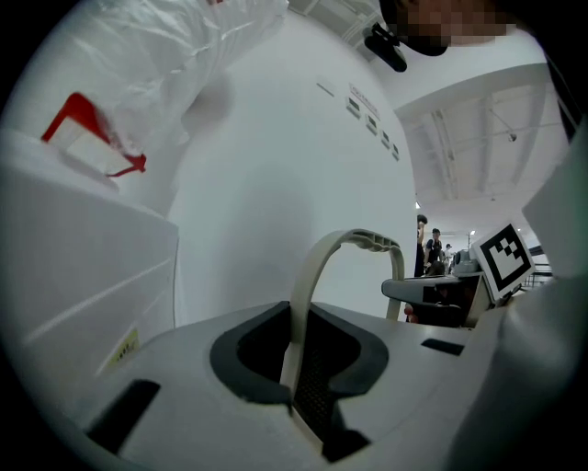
Question: Does the photo show a handle?
Answer: yes

